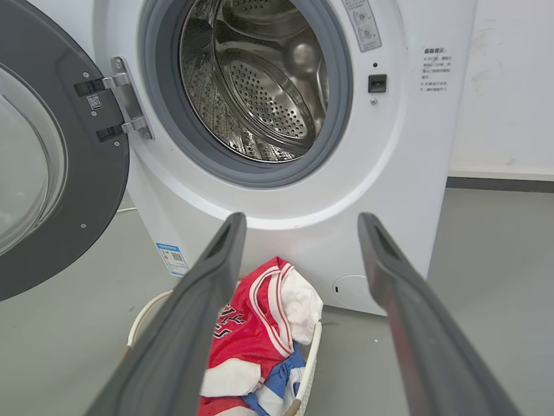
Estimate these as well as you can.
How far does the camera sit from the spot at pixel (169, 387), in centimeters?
5.9 cm
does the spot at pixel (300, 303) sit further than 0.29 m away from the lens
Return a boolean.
true
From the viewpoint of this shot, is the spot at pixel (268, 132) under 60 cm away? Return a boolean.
false
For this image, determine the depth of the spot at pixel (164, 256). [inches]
29.1 in
